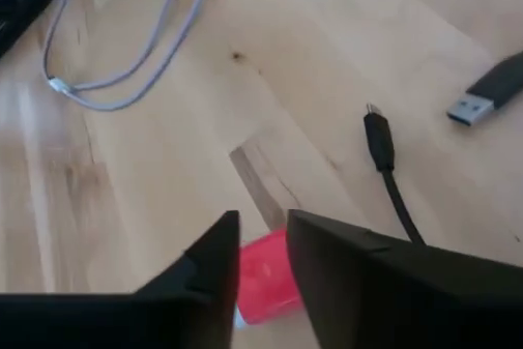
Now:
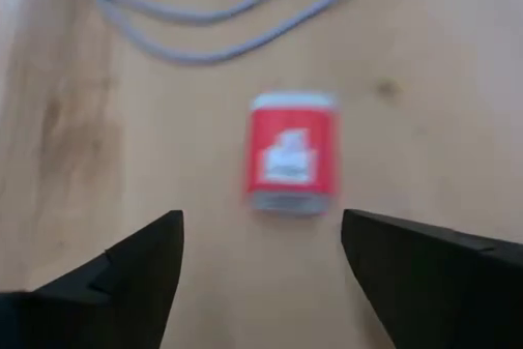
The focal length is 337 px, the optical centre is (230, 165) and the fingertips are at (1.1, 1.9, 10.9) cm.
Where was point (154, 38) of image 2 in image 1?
[106, 101]
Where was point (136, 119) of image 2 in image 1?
[111, 154]
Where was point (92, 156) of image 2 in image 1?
[96, 187]
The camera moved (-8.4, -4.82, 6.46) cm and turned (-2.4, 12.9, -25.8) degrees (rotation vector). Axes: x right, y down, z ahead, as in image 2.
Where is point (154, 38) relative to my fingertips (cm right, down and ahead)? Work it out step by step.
Same point in image 1: (106, 101)
Lens distortion: small
With the camera's turn undone = (106, 101) rotated by (2.4, -12.9, 25.8) degrees = (62, 7)
Shift in x = 62 − 154 = -92 px
Pixels from centre = 62 − 230 = -168 px
Depth = (focal length × move right − pixels from centre × move ahead) / shift = (337 × (-8.4) − (-168) × 6.46) / (-92) = (-2830.8 − (-1085.28)) / (-92) = -1745.52 / (-92) = 19.0 cm
Right of the camera = (x − centre x) × depth / focal length = (154 − 230) × 19.0 / 337 = -4.3 cm
Down from the camera = (y − centre y) × depth / focal length = (38 − 165) × 19.0 / 337 = -7.2 cm
From the fingertips = (right, down, depth) − fingertips = (-4.3, -7.2, 19.0) − (1.1, 1.9, 10.9) = (-5.4, -9.1, 8.1) cm
Between the fingers? no
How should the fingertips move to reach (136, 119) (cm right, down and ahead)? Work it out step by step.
Same point in image 1: (111, 154)
Lens distortion: small
With the camera's turn undone = (111, 154) rotated by (2.4, -12.9, 25.8) degrees = (41, 63)
Shift in x = 41 − 136 = -95 px
Pixels from centre = 41 − 230 = -189 px
Depth = (focal length × move right − pixels from centre × move ahead) / shift = (337 × (-8.4) − (-189) × 6.46) / (-95) = (-2830.8 − (-1220.94)) / (-95) = -1609.86 / (-95) = 16.9 cm
Right of the camera = (x − centre x) × depth / focal length = (136 − 230) × 16.9 / 337 = -4.7 cm
Down from the camera = (y − centre y) × depth / focal length = (119 − 165) × 16.9 / 337 = -2.3 cm
From the fingertips = (right, down, depth) − fingertips = (-4.7, -2.3, 16.9) − (1.1, 1.9, 10.9) = (-5.8, -4.2, 6.0) cm
Between the fingers? no
